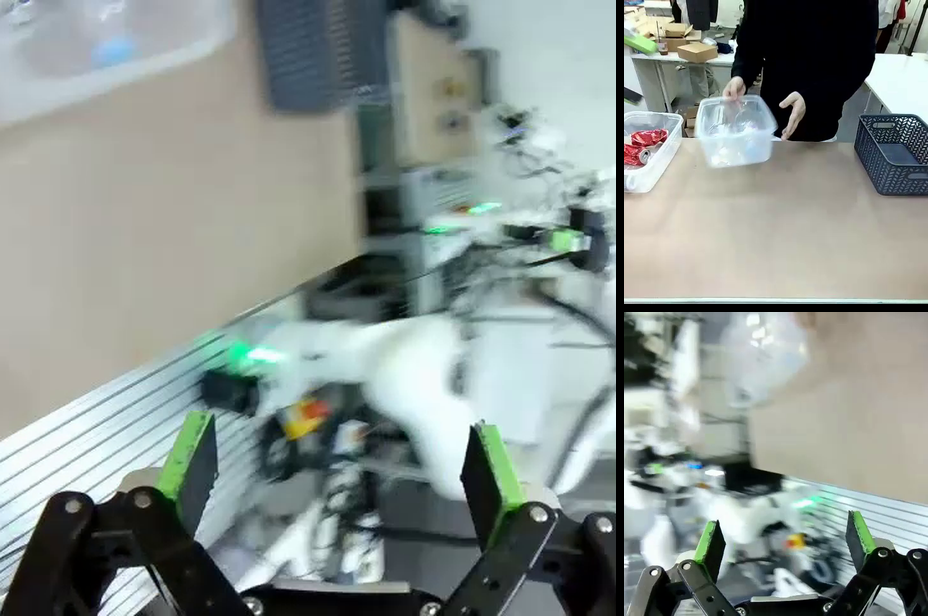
<question>Depth to the spot at <473, 319>, please. (in cm) Round it.</question>
<answer>approximately 191 centimetres</answer>
<question>which of the spot at <373, 168> and the basket seen at <319, 50> does the camera see from farther away</question>
<answer>the spot at <373, 168></answer>
<question>Could you estimate how far the bottle tub seen at <86, 50> is from the camera? (in cm) Round it.</question>
<answer>approximately 45 centimetres</answer>
<question>For this photo, is the spot at <219, 158> or the spot at <340, 192> closer to the camera?</question>
<answer>the spot at <219, 158></answer>
<question>So which is further, the spot at <418, 330> or the spot at <208, 294>?</question>
<answer>the spot at <418, 330></answer>
<question>Estimate how far from the lens the spot at <473, 272> is. (in cm) Round it.</question>
<answer>approximately 196 centimetres</answer>
<question>If you stretched a string from the bottle tub seen at <86, 50> straight to the basket seen at <319, 50>, how long would it be? (in cm) Round it.</question>
<answer>approximately 44 centimetres</answer>
<question>Find the distance between the spot at <340, 192> and the spot at <373, 168>. (in cm) Round it.</question>
<answer>approximately 99 centimetres</answer>
